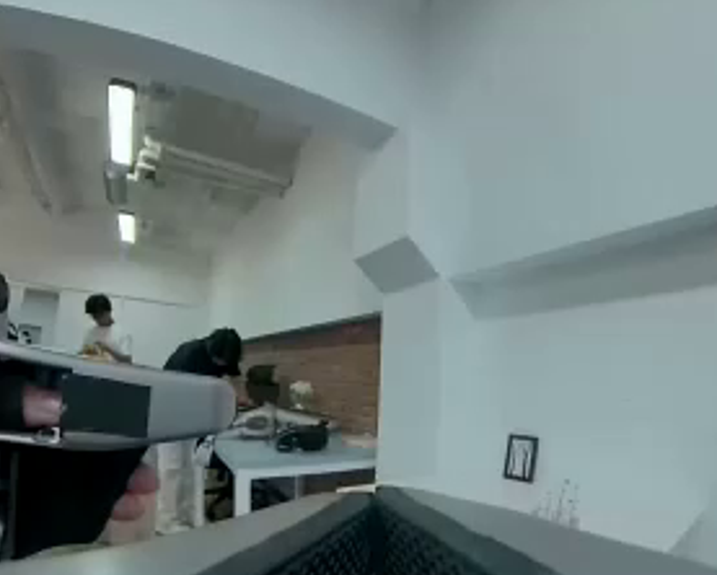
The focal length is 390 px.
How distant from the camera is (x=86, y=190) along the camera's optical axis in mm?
4645

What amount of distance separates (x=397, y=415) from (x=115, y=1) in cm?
191.5

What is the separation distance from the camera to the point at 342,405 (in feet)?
7.99

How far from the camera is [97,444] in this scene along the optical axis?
122mm

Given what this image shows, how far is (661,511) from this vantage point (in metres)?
0.80

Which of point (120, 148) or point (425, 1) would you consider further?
point (120, 148)

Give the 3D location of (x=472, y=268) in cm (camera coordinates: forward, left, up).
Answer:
(137.7, -41.0, 7.1)

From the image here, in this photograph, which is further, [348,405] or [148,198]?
[148,198]

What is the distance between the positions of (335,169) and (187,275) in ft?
13.08

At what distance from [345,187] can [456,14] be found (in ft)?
4.10

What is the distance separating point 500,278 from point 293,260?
1.98 m

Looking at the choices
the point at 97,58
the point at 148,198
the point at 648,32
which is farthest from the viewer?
the point at 148,198

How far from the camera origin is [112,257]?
527.6cm

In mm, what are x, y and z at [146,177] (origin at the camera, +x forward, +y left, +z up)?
(3367, 1977, 1025)

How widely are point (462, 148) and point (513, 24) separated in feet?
1.85

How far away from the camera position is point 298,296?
113.88 inches

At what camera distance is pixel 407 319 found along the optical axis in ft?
5.32

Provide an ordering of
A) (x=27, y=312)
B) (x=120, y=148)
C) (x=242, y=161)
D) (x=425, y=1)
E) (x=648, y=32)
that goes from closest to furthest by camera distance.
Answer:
(x=648, y=32)
(x=425, y=1)
(x=120, y=148)
(x=242, y=161)
(x=27, y=312)

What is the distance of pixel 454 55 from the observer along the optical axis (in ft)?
5.42

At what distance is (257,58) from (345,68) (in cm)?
38.6

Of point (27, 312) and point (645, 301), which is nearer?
point (645, 301)

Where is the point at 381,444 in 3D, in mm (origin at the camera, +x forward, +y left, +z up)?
(1623, -97, -680)

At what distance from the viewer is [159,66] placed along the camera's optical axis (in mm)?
1291
